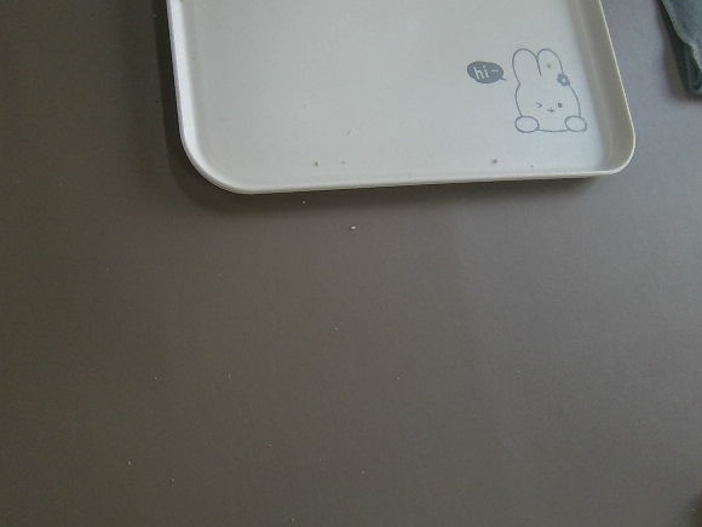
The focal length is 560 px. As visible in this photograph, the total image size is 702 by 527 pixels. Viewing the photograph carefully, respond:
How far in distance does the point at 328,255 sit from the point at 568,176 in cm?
17.5

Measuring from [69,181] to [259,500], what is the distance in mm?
186

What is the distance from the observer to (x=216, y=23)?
1.060 feet

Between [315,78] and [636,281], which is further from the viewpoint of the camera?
[636,281]

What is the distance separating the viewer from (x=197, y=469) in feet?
0.90

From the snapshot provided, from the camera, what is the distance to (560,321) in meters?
0.36

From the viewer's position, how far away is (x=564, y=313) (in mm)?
363

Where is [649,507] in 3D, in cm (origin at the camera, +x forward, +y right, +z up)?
(35.3, 18.5, -15.1)

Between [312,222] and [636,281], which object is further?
[636,281]

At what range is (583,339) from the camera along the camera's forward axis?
1.191 ft

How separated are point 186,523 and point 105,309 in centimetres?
11.0

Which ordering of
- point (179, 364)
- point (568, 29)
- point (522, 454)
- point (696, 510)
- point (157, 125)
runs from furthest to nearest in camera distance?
1. point (568, 29)
2. point (696, 510)
3. point (522, 454)
4. point (157, 125)
5. point (179, 364)

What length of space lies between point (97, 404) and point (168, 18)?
205 millimetres

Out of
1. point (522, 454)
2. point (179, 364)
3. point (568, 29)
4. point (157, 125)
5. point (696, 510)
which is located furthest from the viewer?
point (568, 29)

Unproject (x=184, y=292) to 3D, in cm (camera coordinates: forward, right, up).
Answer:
(28.8, -8.5, -1.5)

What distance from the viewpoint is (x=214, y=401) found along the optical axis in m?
0.28

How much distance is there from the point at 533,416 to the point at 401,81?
0.22m

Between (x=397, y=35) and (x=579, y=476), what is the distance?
296 millimetres

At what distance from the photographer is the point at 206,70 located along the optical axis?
0.32 m

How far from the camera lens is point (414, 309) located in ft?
1.08

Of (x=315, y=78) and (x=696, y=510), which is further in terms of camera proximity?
(x=696, y=510)

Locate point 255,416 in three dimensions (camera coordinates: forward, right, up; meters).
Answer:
(0.287, -0.048, -0.078)

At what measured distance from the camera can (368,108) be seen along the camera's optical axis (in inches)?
13.56
